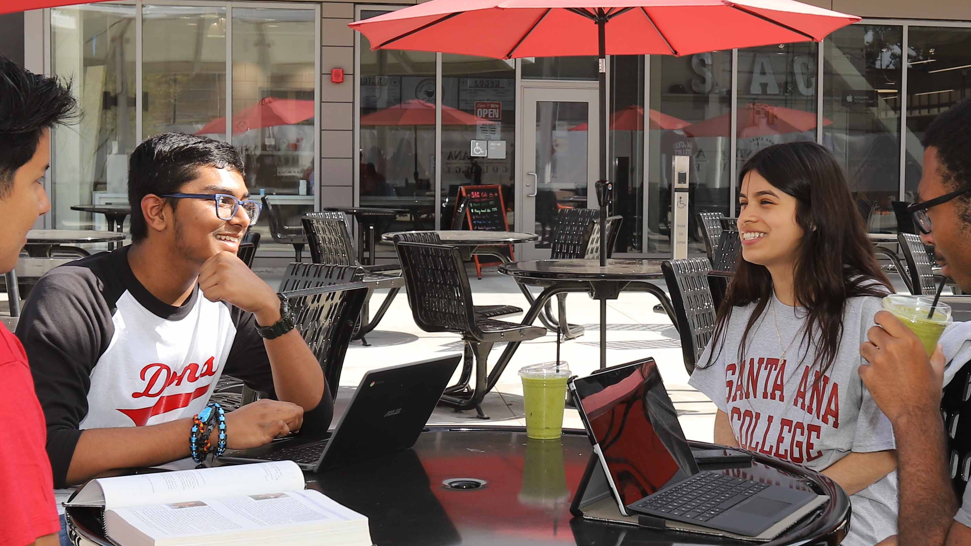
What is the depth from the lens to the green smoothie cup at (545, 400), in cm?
295.5
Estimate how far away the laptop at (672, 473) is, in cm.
235.7
